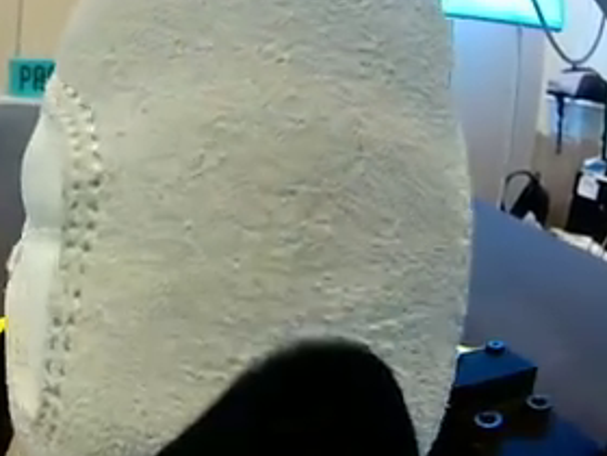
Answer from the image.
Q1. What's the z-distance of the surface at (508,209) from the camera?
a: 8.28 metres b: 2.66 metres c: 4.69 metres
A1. b: 2.66 metres

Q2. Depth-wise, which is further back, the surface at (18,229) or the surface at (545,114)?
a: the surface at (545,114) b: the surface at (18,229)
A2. a: the surface at (545,114)

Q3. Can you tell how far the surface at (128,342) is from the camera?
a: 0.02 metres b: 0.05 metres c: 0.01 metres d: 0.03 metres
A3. b: 0.05 metres

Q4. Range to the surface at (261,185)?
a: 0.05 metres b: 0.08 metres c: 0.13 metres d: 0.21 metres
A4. a: 0.05 metres

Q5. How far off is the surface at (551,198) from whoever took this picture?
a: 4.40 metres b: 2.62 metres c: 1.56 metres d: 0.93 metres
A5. b: 2.62 metres

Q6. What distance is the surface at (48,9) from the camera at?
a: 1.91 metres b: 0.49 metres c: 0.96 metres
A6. a: 1.91 metres

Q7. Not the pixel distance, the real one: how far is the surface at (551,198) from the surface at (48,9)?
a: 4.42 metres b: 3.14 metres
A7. b: 3.14 metres

